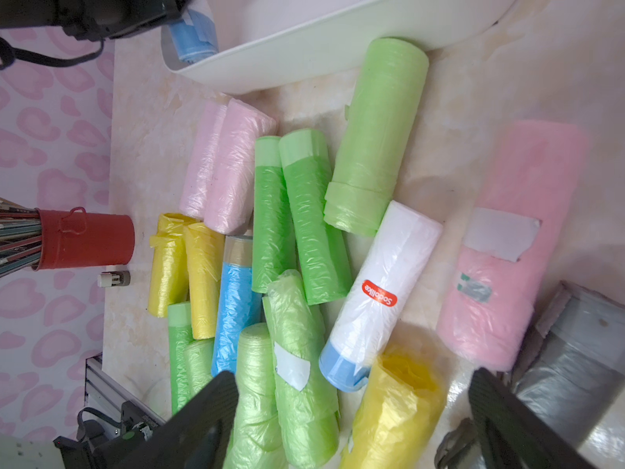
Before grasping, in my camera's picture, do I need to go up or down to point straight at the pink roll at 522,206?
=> Needs to go up.
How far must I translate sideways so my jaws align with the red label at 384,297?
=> Roughly 1.0 inches right for the red label at 384,297.
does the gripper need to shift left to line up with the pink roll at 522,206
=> no
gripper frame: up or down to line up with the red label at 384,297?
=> In gripper coordinates, the vertical direction toward the red label at 384,297 is down.
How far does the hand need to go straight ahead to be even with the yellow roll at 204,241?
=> Roughly 8.3 inches.
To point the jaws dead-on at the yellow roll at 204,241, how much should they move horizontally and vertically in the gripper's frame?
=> Aligning the claw with the yellow roll at 204,241 in the gripper's own frame takes 6.8 inches left and 2.3 inches down.
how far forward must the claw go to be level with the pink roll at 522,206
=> 2.8 inches along the approach axis.
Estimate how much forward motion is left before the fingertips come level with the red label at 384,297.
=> That'd be 3.7 inches.
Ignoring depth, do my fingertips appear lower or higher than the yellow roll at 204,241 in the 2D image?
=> The fingertips are lower in the 2D image.
